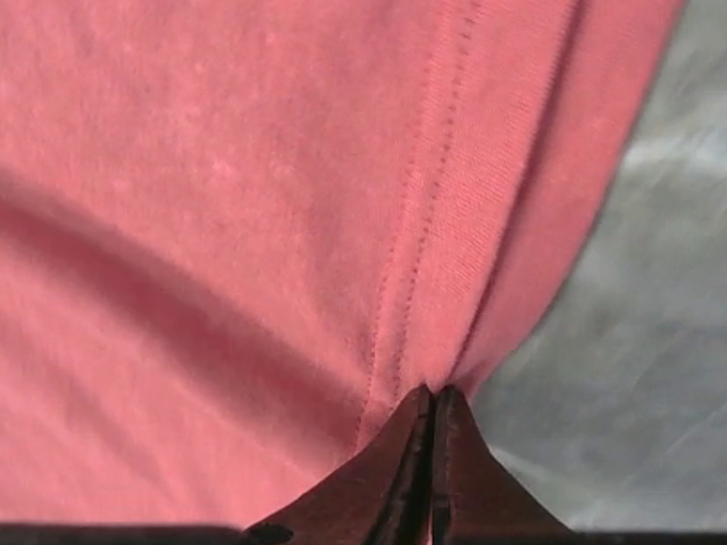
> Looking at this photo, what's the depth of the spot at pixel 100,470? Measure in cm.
19.2
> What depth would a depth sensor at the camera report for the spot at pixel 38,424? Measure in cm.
19.0
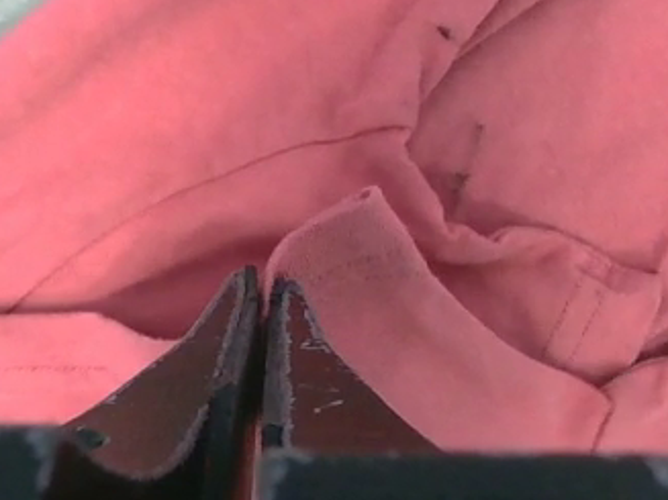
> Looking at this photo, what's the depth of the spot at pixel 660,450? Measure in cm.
22.5
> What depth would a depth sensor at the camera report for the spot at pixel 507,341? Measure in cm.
21.7
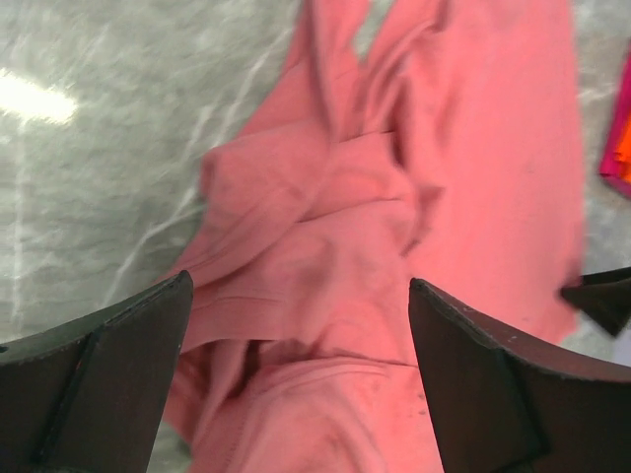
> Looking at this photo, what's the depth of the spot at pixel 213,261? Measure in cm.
21.8
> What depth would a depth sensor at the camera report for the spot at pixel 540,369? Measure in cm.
6.6
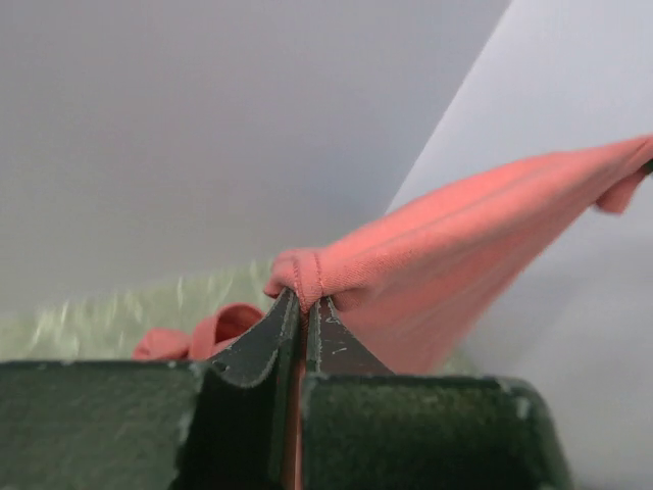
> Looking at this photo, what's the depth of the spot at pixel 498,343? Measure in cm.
81.3
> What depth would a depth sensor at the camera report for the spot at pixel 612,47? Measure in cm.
58.9
